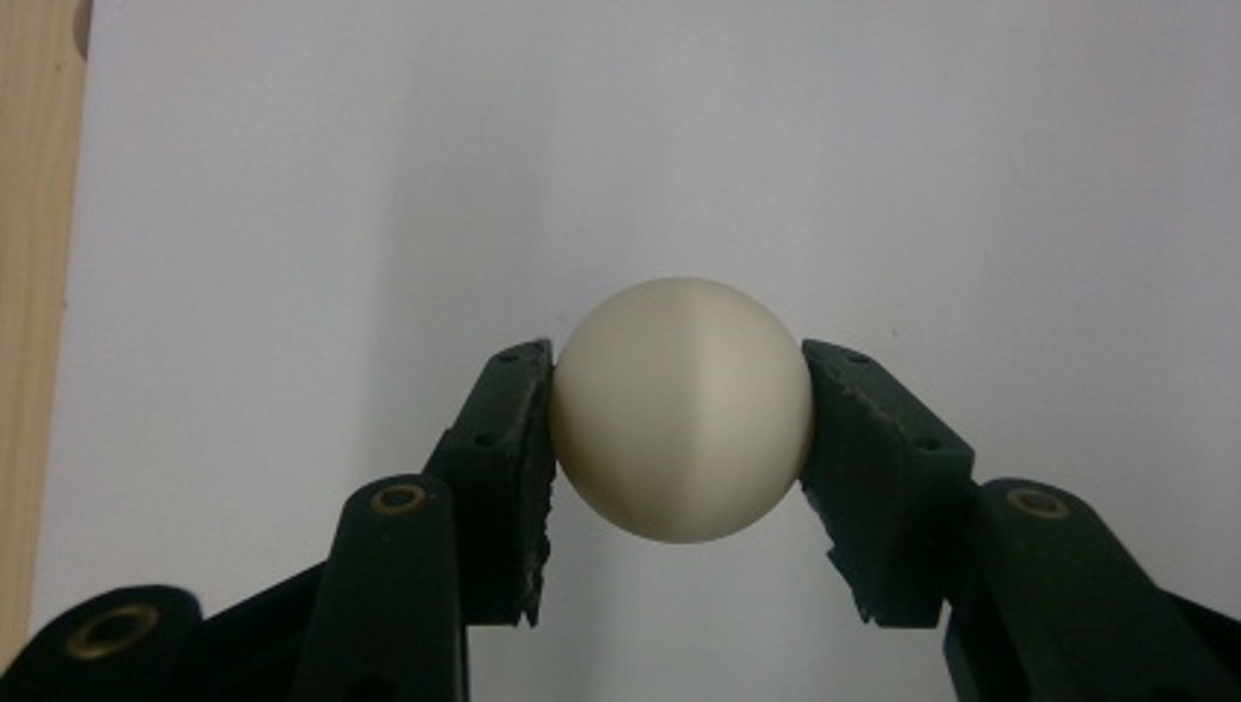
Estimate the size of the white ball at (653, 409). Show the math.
Real span ~ 3.4 cm
Edges: (551, 409), (812, 409)
Span in pixels = 812 - 551 = 261 px
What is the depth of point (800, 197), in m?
0.246
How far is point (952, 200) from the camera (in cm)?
23.5
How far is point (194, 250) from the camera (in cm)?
30.1
